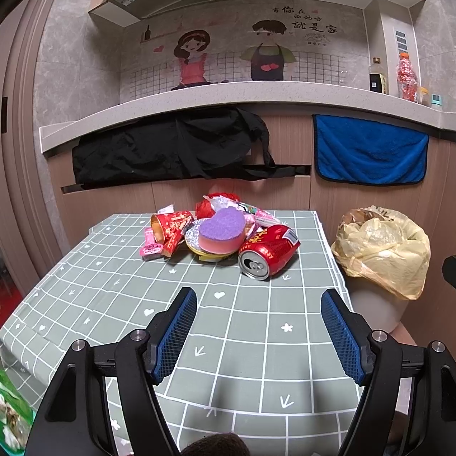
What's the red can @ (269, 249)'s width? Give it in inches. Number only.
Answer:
4.4
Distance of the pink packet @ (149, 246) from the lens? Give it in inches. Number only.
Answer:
15.9
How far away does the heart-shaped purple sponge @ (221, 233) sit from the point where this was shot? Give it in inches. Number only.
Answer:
13.3
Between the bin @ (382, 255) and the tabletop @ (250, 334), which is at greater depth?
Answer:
bin
